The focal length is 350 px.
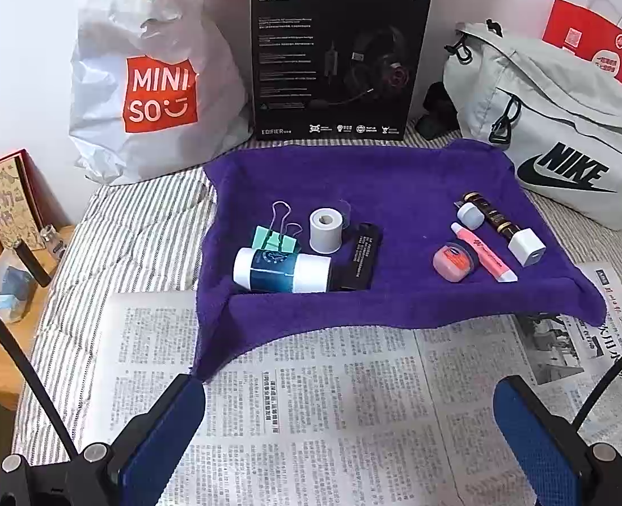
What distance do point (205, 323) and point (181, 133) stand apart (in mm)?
241

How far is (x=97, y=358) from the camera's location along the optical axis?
247 mm

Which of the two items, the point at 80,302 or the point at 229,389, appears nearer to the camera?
the point at 229,389

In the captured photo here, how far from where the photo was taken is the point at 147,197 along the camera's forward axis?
392 mm

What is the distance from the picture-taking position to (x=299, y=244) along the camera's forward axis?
1.028ft

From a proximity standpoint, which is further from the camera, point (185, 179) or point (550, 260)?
point (185, 179)

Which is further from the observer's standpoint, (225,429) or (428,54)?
(428,54)

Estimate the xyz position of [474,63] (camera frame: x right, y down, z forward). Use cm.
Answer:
(21.0, -25.9, 37.9)

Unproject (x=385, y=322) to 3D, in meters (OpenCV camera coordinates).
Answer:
(0.058, 0.054, 0.263)

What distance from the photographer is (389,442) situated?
20.9 centimetres

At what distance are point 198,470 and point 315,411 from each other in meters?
0.095

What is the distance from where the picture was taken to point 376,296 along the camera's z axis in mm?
249

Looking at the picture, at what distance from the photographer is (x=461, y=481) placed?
0.596 feet

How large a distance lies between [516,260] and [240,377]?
0.939 feet

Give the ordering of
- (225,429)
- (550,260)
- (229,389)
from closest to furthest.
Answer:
(225,429) → (229,389) → (550,260)

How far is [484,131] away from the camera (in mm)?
386

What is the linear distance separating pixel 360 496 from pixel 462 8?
59.7cm

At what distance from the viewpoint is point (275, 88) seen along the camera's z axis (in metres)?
0.408

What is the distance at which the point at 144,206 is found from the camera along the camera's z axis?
38.2 centimetres

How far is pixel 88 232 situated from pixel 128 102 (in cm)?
15.6

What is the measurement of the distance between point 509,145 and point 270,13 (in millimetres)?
330

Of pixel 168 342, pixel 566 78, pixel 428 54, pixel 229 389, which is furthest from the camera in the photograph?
pixel 428 54

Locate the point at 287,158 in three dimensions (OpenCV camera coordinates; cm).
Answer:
(-2.8, -10.6, 38.3)
